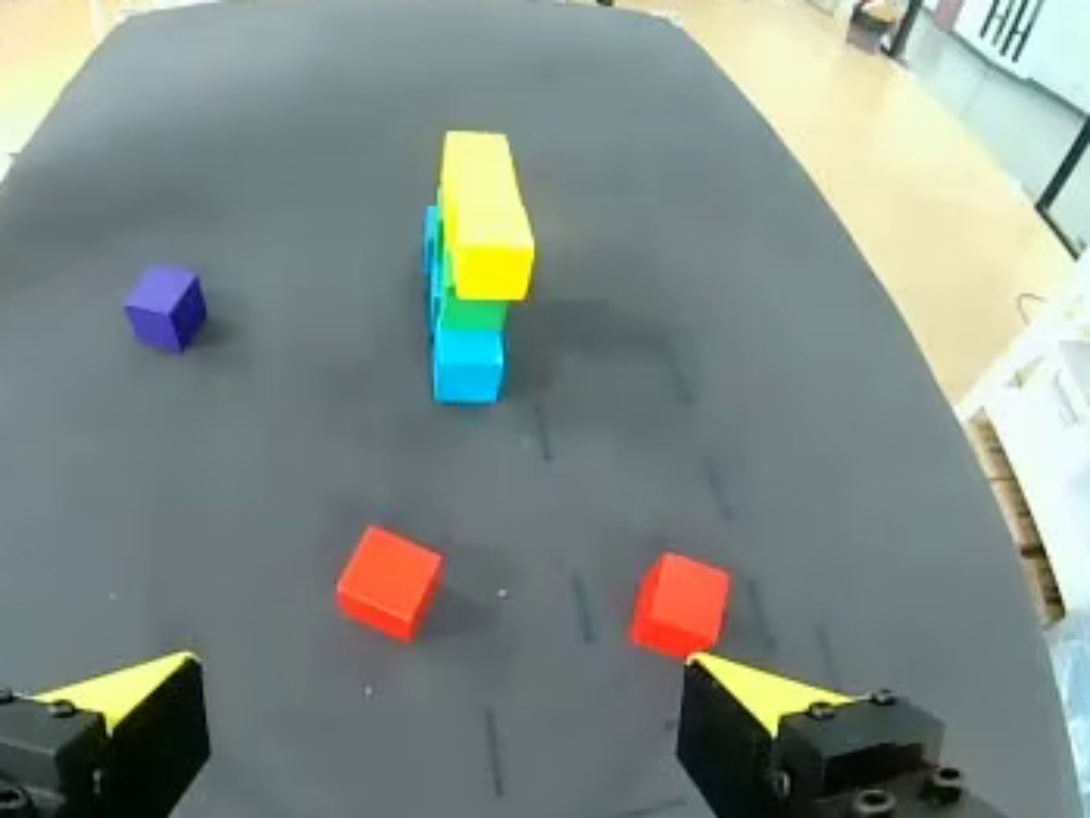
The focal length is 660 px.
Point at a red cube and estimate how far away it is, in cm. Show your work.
Position in the image: (388, 582)
Opposite edges: (349, 566), (429, 601)
Size in the image = sqrt((429 - 349)**2 + (601 - 566)**2) = 87 px
True size ~ 3.2 cm
Depth = focal length * true size / size in the image = 660 * 3.2 / 87 = 24.3 cm
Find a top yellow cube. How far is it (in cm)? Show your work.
Position in the image: (491, 245)
Opposite edges: (443, 222), (524, 211)
Size in the image = sqrt((524 - 443)**2 + (222 - 211)**2) = 82 px
True size ~ 3.4 cm
Depth = focal length * true size / size in the image = 660 * 3.4 / 82 = 27.4 cm
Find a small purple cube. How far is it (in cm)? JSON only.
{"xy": [167, 307], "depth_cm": 30.1}
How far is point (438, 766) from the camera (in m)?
0.23
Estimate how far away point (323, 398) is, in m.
0.32
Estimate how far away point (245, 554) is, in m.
0.27
